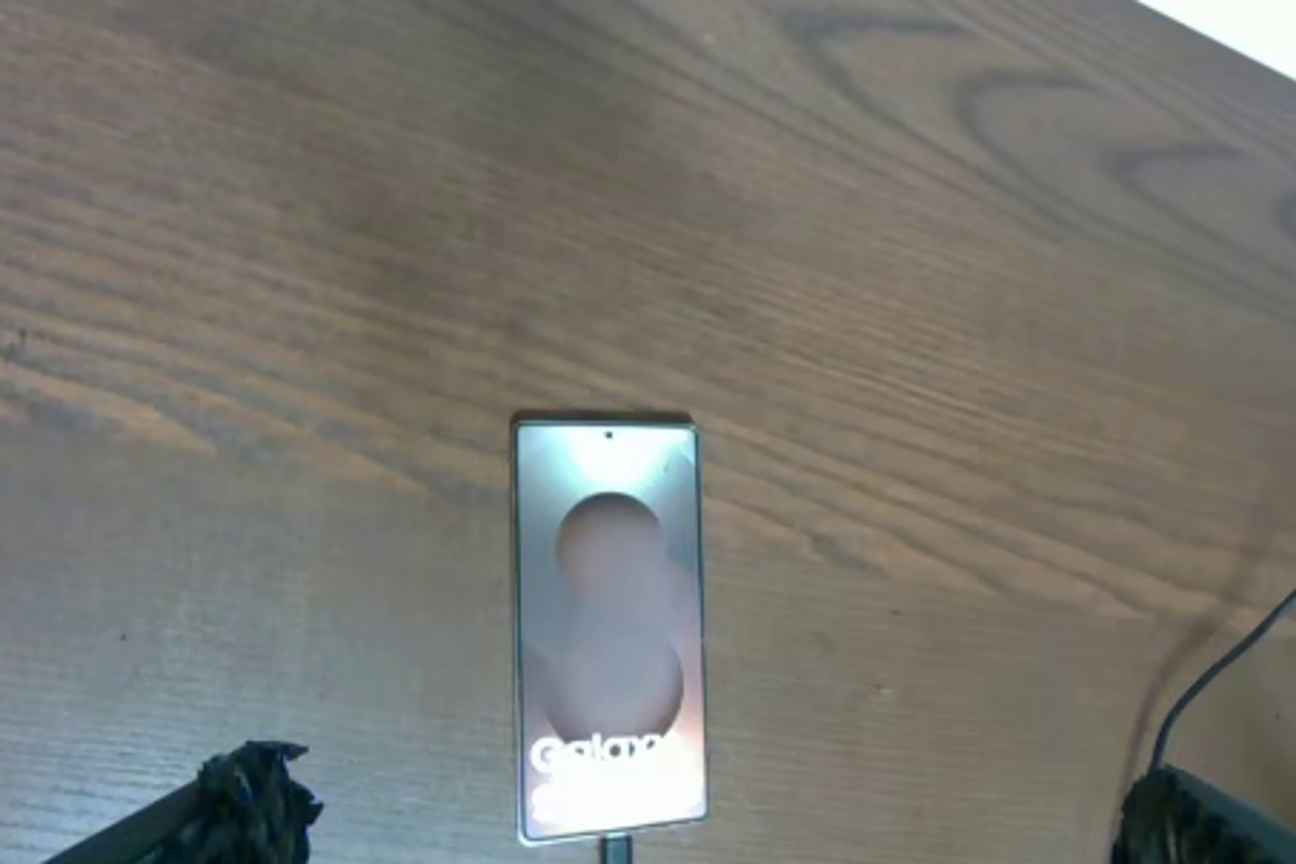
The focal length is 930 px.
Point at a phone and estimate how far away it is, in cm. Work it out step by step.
Location: (605, 467)
Opposite edges: (604, 417), (613, 832)
Apparent span = √((613 − 604)² + (832 − 417)²) = 415 px
Actual span ≈ 16.5 cm
Distance from the camera = focal length × actual span / apparent span = 930 × 16.5 / 415 = 37.0 cm
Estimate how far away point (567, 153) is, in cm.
39.1
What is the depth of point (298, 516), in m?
0.339
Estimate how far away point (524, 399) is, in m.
0.374
